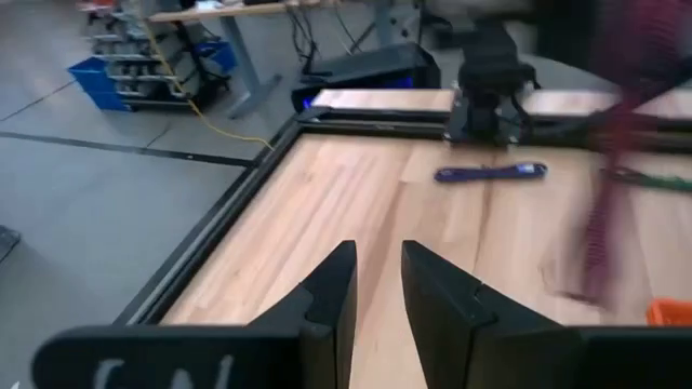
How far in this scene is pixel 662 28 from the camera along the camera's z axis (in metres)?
0.139

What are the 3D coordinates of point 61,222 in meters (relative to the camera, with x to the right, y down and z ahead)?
(-1.903, 0.160, 2.290)

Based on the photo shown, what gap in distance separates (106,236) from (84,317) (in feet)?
1.900

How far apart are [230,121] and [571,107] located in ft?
8.629

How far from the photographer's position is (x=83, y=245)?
2.069m

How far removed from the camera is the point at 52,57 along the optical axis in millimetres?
4704

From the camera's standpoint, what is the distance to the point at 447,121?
0.654 m

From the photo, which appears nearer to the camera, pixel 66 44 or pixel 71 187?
pixel 71 187

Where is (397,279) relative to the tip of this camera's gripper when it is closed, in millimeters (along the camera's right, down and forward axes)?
(54, 88, 350)

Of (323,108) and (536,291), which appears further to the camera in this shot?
(323,108)

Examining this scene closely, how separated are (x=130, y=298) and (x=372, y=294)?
1704 millimetres

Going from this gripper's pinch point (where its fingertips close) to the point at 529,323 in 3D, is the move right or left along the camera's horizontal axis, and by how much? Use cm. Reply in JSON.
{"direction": "right", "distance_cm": 2.0}

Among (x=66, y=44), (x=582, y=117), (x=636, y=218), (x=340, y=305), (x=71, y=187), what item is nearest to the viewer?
(x=340, y=305)

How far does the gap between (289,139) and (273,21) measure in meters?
4.276

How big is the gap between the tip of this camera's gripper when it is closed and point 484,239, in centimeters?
40.8

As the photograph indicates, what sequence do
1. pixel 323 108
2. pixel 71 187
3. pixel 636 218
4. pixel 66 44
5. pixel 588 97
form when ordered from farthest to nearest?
pixel 66 44, pixel 71 187, pixel 323 108, pixel 588 97, pixel 636 218

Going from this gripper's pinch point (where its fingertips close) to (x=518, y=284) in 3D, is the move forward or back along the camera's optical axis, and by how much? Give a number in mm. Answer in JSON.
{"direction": "forward", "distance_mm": 310}

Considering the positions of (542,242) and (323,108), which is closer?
(542,242)

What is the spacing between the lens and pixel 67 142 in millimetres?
3192

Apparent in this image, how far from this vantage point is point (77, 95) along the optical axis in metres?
4.002

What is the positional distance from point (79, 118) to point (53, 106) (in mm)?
710

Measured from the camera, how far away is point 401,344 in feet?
1.302

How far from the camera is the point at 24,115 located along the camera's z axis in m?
3.871

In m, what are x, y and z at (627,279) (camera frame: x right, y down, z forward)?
(0.320, 0.094, 0.398)

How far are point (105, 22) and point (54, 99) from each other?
1958mm

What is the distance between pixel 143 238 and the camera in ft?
6.594

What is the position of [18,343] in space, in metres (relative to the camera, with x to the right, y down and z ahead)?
(-1.549, 0.682, 1.631)
